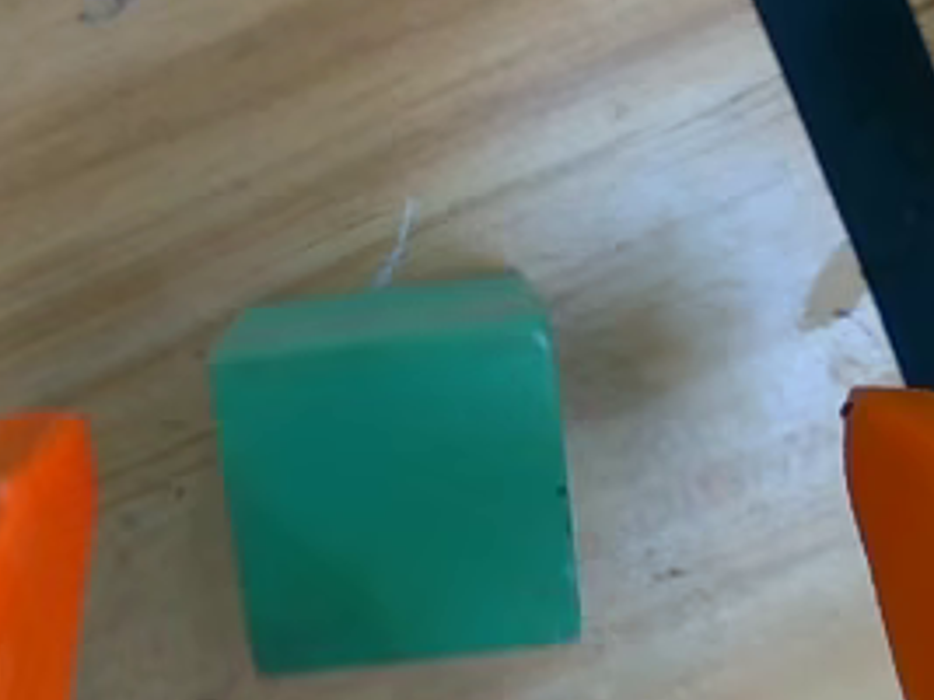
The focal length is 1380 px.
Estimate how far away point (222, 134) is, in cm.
19.5
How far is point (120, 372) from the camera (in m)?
0.201
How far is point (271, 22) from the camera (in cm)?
19.2
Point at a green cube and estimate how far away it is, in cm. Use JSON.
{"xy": [393, 470], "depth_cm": 16.1}
